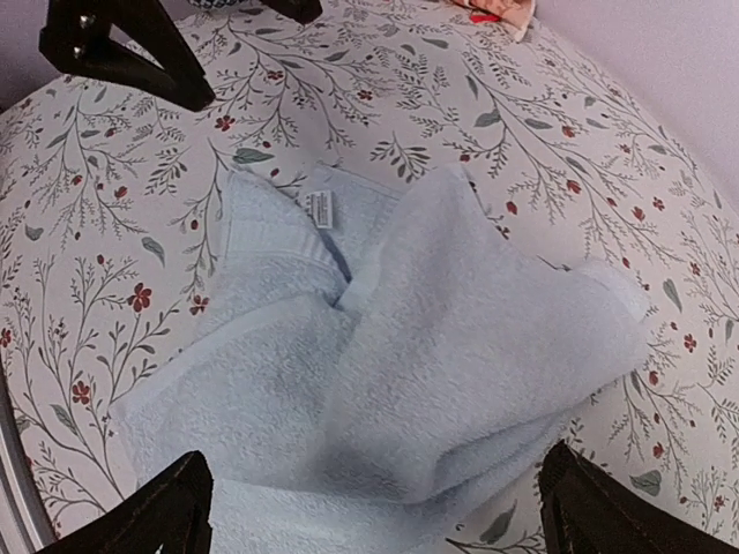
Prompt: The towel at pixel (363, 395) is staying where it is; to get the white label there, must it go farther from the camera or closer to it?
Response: closer

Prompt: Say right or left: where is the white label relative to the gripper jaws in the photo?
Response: left

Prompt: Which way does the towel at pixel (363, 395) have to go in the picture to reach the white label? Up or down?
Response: up

